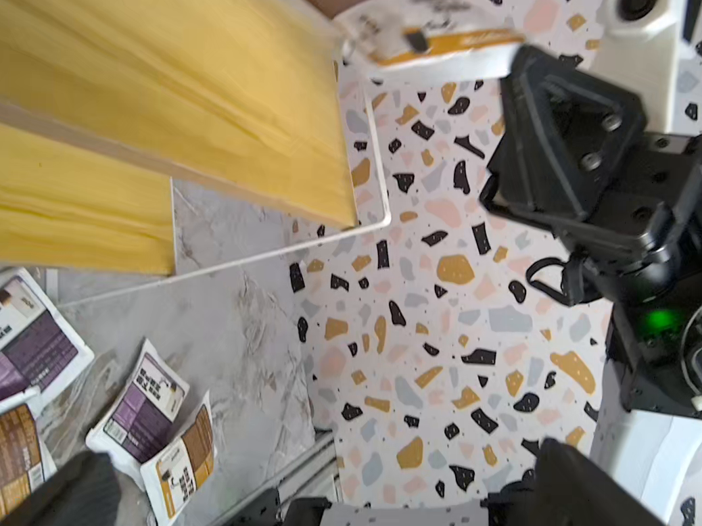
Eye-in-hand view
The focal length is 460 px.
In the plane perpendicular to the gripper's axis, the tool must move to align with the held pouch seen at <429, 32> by 1 in to the right and 3 in up.
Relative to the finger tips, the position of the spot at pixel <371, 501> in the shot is lower.
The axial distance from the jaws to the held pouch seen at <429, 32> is 5 in.
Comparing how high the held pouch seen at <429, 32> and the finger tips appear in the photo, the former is higher.
